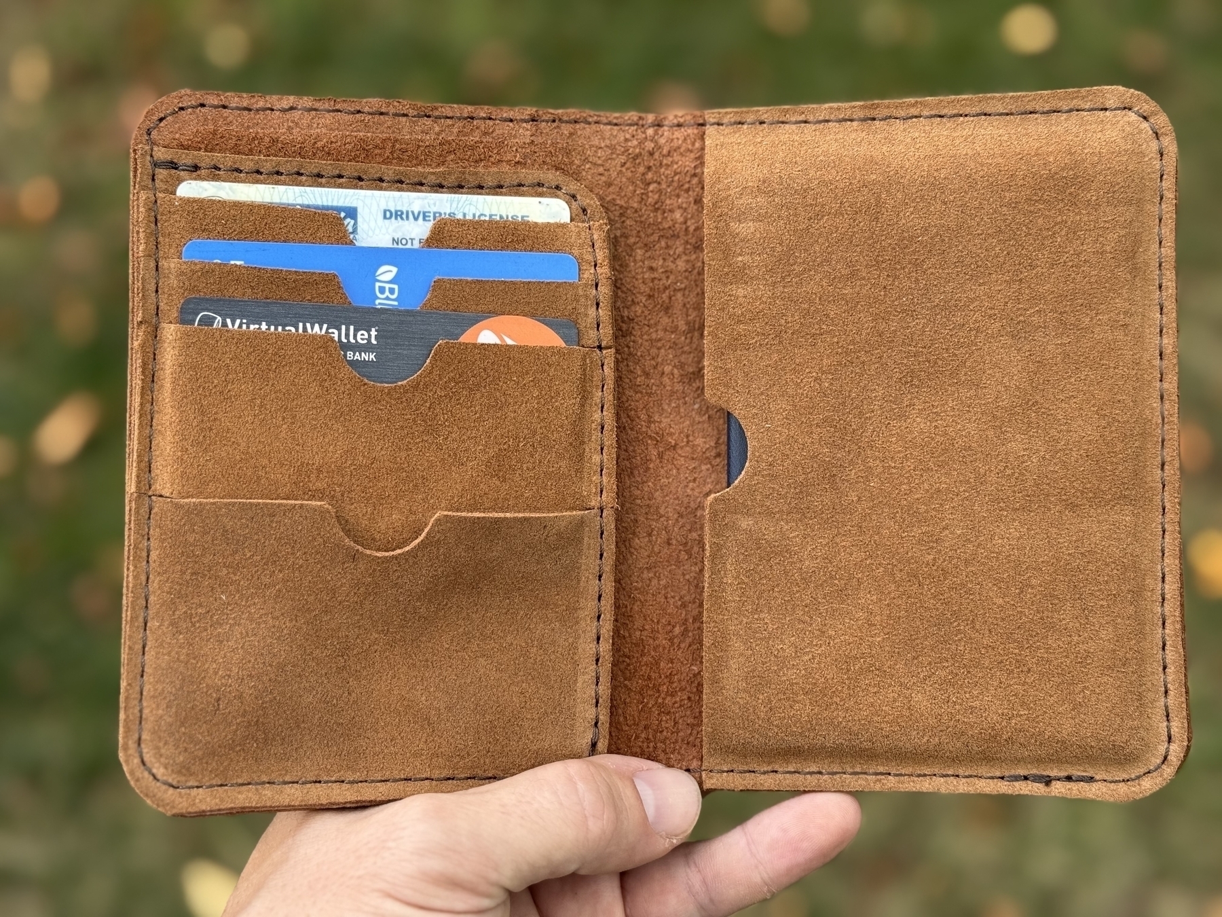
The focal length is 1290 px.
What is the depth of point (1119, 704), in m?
0.28
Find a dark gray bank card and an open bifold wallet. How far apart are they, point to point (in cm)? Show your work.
Dark gray bank card: pixel (377, 329), depth ≈ 27.4 cm
Open bifold wallet: pixel (612, 455), depth ≈ 28.0 cm
Gap in the image plane ≈ 5.7 cm
Depth gap = 28.0 - 27.4 = 0.6 cm
Distance = sqrt(gap in the image plane^2 + depth gap^2) = sqrt(5.7^2 + 0.6^2) = 5.7 cm
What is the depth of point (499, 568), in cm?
27.4
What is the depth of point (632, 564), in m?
0.29
